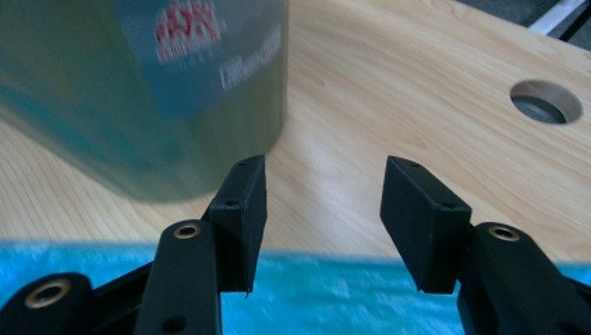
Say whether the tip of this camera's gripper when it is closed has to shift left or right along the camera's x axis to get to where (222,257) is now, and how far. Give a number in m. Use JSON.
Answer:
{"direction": "left", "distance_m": 0.027}

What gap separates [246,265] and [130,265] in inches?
5.59

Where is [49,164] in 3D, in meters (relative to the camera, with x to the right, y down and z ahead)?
(-0.186, -0.002, 0.228)

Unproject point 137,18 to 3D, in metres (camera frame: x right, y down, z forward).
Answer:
(-0.051, -0.048, 0.098)

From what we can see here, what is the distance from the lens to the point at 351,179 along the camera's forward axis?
207mm

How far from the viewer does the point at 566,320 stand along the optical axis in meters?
0.046

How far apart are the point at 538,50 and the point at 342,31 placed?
177 millimetres

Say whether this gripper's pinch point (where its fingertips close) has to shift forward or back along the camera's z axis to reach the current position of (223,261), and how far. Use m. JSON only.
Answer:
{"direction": "back", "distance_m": 0.037}

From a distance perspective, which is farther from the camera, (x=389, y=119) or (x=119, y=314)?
(x=389, y=119)

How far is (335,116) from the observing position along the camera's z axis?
0.783ft

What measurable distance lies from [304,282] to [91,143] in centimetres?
12.9

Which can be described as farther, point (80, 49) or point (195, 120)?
point (195, 120)

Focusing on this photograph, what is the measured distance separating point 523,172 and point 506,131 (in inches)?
1.40

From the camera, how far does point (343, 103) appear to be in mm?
246

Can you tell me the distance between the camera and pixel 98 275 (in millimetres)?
179

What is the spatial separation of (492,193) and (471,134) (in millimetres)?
49

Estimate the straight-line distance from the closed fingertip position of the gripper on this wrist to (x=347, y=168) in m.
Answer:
0.103

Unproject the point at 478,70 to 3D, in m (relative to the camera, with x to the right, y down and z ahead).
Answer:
(0.158, -0.083, 0.259)

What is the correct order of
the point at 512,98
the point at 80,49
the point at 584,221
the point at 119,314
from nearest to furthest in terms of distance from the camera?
the point at 119,314, the point at 80,49, the point at 584,221, the point at 512,98

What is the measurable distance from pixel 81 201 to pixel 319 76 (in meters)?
0.207

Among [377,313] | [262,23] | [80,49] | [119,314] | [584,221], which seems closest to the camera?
[119,314]

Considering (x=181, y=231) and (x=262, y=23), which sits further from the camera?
(x=262, y=23)

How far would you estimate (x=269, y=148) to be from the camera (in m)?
0.222

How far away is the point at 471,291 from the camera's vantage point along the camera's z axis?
2.62 inches

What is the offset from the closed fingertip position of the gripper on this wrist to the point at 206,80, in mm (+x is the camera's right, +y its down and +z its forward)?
(-47, -44, 19)

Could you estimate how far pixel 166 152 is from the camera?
6.06 inches

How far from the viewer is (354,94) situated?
0.823 ft
